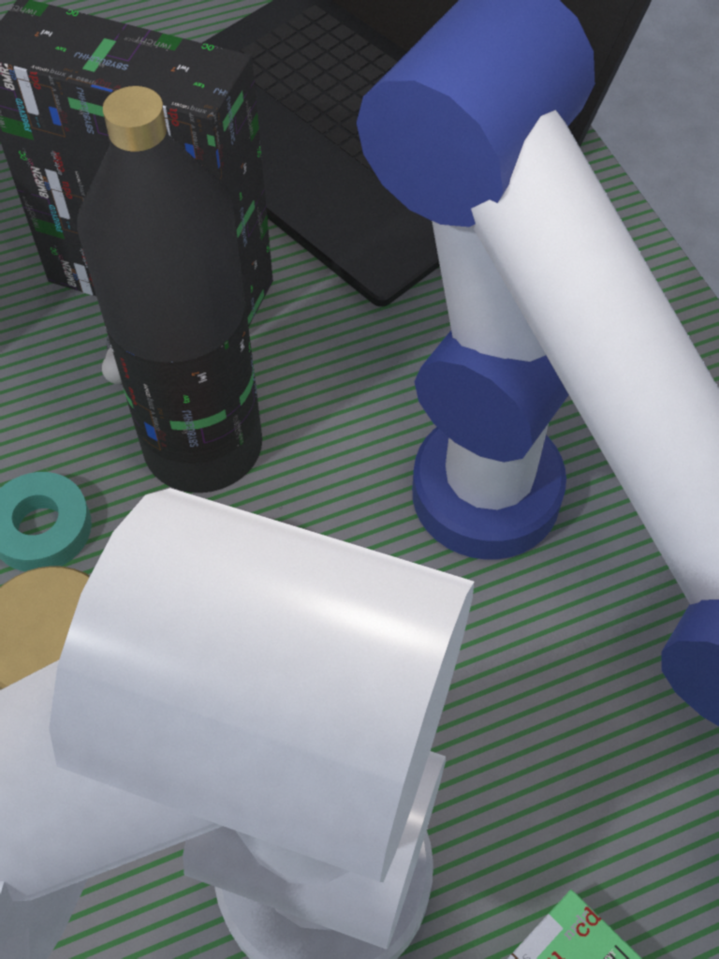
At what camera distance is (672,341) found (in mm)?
536

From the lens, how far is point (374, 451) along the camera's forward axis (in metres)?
0.85

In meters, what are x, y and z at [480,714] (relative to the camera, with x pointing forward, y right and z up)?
(0.752, 0.078, -0.150)

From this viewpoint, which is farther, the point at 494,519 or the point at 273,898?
the point at 494,519

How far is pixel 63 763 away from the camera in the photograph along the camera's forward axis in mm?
355

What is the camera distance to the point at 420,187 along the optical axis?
22.15 inches

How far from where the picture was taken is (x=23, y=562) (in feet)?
2.60

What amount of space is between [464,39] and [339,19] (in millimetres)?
608

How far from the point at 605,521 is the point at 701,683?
28.0cm

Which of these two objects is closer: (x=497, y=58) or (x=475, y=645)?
(x=497, y=58)

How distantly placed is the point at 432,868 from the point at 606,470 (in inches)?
12.21

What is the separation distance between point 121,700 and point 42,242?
636 millimetres

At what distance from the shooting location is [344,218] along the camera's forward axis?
95.7cm

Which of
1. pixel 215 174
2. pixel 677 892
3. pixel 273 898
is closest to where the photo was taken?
pixel 273 898

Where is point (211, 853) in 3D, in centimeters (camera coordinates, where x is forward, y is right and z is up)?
(55.1, -7.0, -17.6)

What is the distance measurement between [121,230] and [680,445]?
12.28 inches

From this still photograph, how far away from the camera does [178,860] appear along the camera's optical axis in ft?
2.31

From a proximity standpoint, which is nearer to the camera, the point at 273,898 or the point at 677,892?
the point at 273,898

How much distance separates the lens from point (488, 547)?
0.79 meters

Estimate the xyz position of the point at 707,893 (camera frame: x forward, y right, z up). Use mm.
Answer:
(695, 206, -245)

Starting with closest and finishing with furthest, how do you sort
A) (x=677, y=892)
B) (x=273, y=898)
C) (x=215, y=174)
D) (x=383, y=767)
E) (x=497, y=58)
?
(x=383, y=767) < (x=497, y=58) < (x=273, y=898) < (x=677, y=892) < (x=215, y=174)

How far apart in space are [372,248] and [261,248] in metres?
0.10

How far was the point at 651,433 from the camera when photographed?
1.751 feet
